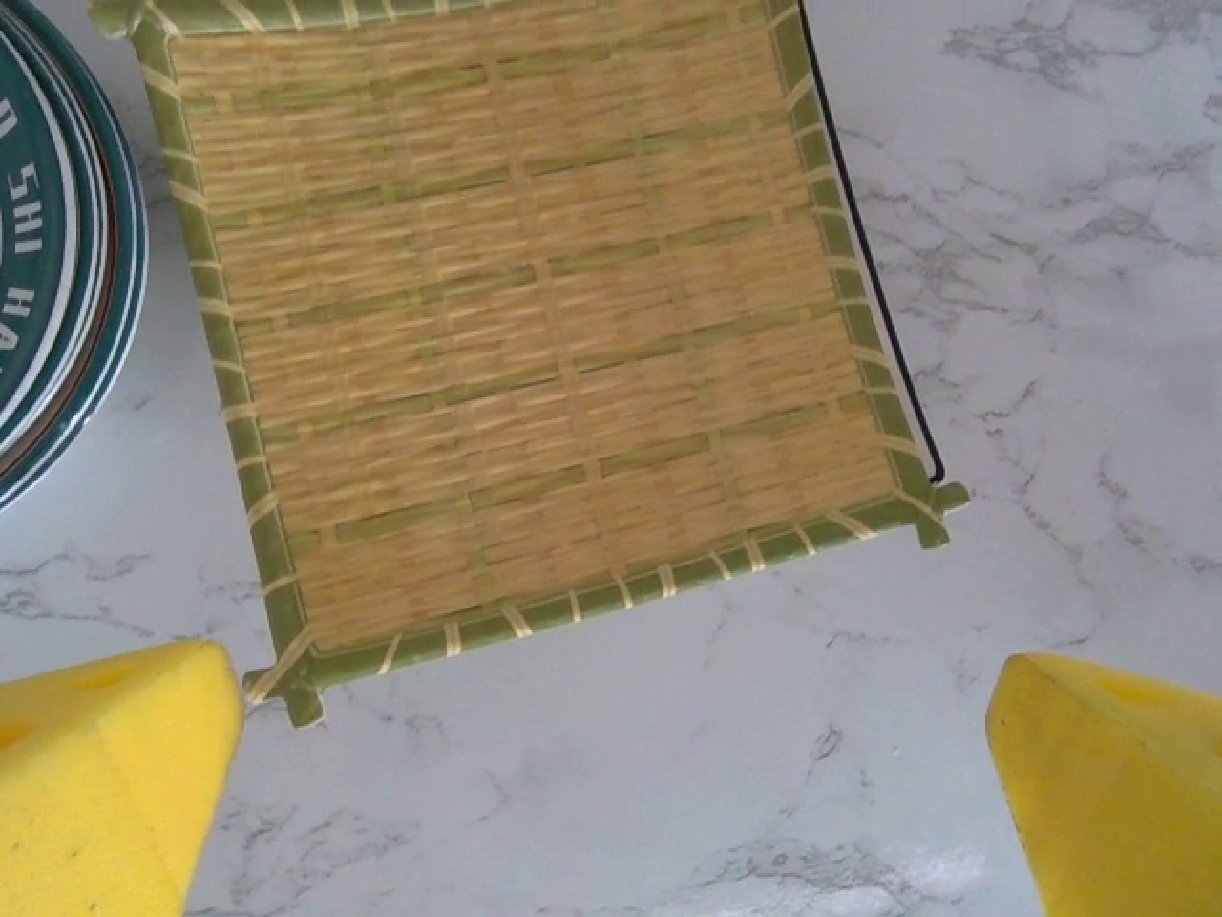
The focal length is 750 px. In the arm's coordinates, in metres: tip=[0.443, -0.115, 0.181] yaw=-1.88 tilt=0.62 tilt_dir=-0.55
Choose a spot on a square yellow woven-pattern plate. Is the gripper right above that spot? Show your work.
Square yellow woven-pattern plate: pixel (548, 335)
Spot straight below the gripper: (542, 585)
Gap right in the image: about 0.001 m
Gap up in the image: about 0.080 m
Image right, in the arm's axes = (cos(yaw), sin(yaw)) = (cos(-1.88), sin(-1.88)) = (-0.304, -0.953)
Image up, in the arm's axes = (-sin(yaw), cos(yaw)) = (0.953, -0.304)
Move = gap right * image right + gap up * image up = 0.001 * (-0.304, -0.953) + 0.080 * (0.953, -0.304) = (0.076, -0.025) m
New position = tip + move = (0.443, -0.115) + (0.076, -0.025) = (0.519, -0.140) m
Length of the move = sqrt(0.076^2 + (-0.025)^2) = 0.080 m
Lined up (within 0.02 m)? 0.080 >= 0.02, so no
